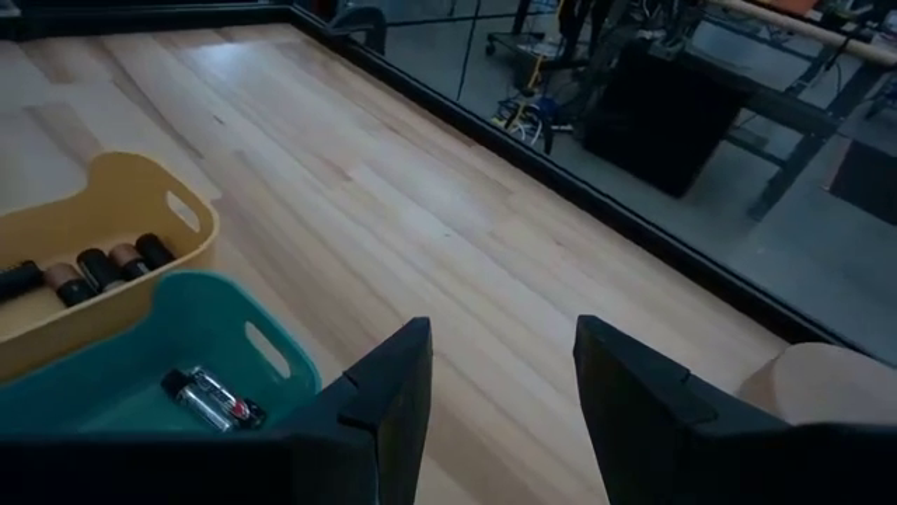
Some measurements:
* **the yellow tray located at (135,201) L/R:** left
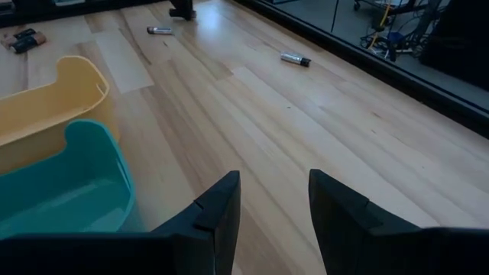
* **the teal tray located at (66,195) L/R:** left
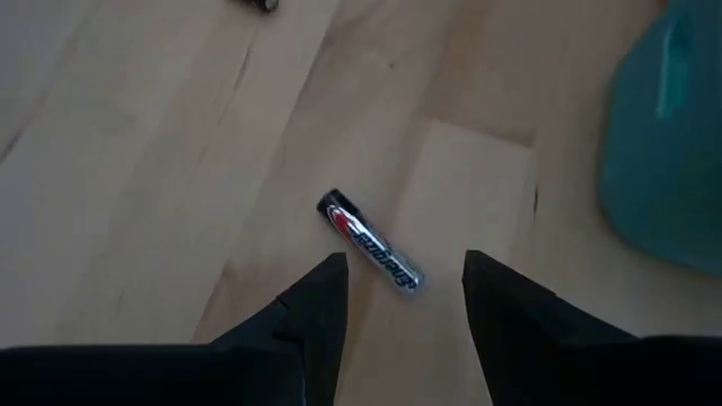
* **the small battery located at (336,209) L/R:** left
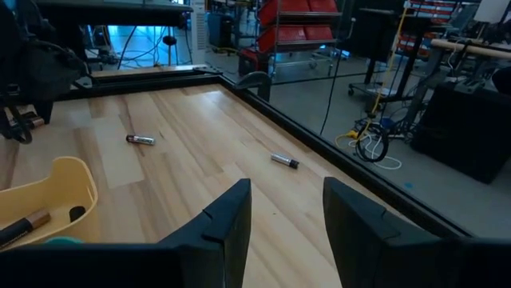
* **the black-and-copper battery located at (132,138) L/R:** left
